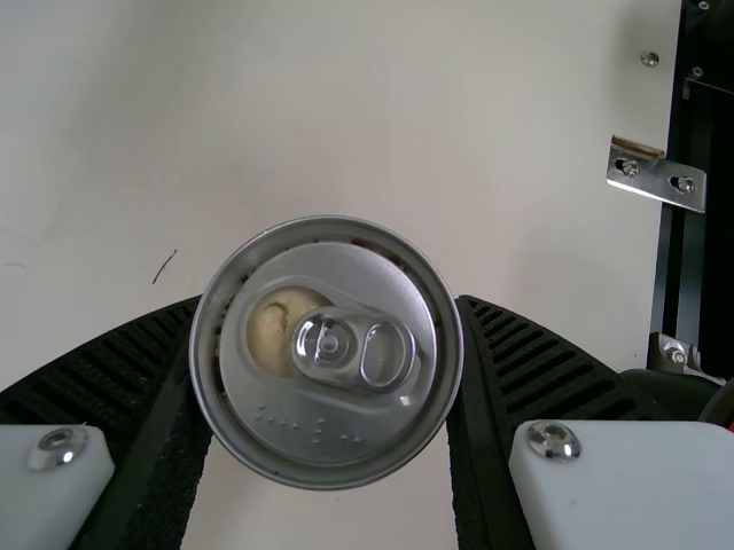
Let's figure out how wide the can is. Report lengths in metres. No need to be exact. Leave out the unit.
0.06
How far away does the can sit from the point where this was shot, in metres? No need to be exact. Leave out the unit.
0.09
